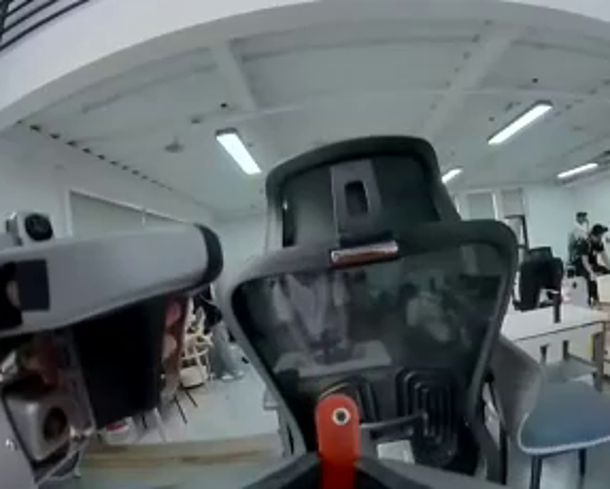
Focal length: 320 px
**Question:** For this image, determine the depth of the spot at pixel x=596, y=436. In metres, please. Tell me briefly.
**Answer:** Roughly 0.51 m.

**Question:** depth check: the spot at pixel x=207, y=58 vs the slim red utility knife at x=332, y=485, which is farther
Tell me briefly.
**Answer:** Looks like the spot at pixel x=207, y=58.

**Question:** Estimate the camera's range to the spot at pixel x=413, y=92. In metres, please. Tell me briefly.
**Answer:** Roughly 2.76 m from the viewpoint.

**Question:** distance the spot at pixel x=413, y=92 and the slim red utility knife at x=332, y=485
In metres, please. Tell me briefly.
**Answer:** 3.20 m

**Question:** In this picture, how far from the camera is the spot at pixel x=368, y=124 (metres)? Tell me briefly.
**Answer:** About 3.46 m from the camera.

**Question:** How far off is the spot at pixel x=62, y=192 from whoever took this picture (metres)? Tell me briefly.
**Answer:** Depth: 2.78 m.

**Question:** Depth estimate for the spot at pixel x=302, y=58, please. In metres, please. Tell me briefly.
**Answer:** The depth is 2.32 m.

